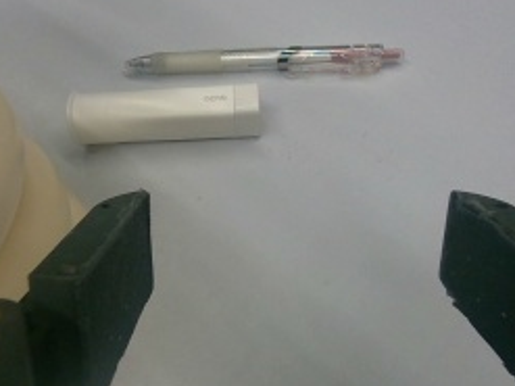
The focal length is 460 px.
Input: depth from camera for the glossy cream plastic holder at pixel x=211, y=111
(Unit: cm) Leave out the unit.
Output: 20.6
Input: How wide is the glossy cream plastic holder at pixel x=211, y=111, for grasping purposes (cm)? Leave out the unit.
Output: 2.2
